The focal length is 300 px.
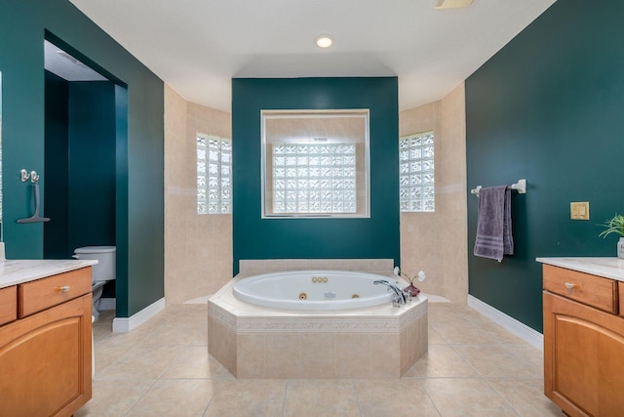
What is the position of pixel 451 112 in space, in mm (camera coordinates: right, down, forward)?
(1696, -1158, 3617)

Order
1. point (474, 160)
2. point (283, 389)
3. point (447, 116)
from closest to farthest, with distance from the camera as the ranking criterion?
1. point (283, 389)
2. point (474, 160)
3. point (447, 116)

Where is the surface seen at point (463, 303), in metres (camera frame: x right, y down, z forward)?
(1.71, 1.07, 3.36)

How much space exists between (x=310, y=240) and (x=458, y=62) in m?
2.30

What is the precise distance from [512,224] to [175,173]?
3562mm

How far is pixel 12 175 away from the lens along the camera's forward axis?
167cm

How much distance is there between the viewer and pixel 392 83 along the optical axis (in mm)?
3193

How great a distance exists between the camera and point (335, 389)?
1766 mm

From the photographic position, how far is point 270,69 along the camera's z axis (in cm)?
304

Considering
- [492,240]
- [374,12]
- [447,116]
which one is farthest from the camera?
[447,116]

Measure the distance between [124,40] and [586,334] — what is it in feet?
11.9

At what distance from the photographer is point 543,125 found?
224 cm

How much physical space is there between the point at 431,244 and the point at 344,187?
153cm

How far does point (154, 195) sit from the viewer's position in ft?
10.3

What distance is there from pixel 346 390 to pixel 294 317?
0.51 meters

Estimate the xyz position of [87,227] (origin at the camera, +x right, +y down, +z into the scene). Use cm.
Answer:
(-238, 20, 317)

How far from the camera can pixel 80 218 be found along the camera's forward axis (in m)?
3.16

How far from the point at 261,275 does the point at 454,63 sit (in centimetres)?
279

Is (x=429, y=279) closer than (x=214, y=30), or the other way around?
(x=214, y=30)

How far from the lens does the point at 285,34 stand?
2461 millimetres

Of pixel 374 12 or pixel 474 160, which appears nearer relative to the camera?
pixel 374 12

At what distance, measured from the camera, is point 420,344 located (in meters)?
2.14

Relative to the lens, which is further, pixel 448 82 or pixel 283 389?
pixel 448 82
